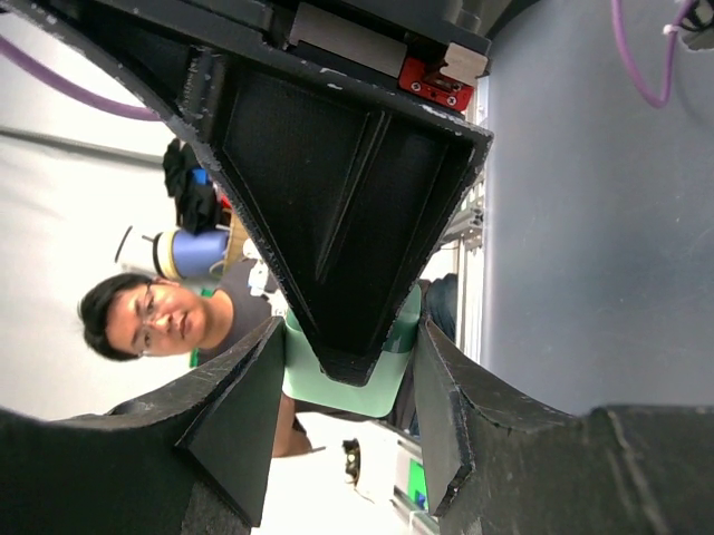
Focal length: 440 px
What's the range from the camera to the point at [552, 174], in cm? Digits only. 58.3
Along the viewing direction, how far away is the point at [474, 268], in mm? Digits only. 742
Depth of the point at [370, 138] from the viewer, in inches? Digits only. 3.9
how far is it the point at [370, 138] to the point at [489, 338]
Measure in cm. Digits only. 62.3
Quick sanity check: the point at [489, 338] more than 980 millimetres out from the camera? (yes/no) No
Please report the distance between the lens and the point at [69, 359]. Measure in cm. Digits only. 223.0
